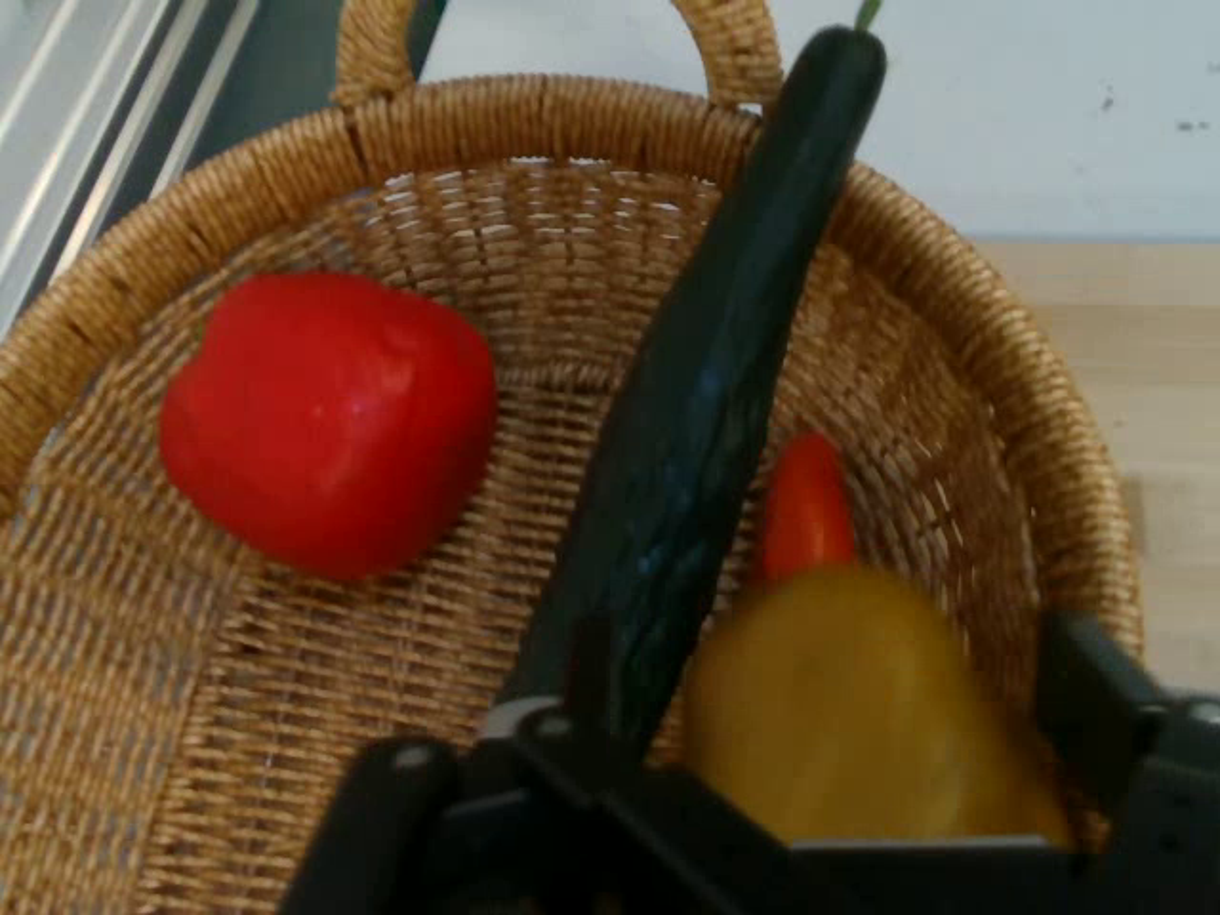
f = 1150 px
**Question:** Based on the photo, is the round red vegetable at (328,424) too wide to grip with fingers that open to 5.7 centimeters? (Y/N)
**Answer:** Y

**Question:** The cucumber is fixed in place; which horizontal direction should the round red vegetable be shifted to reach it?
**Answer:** right

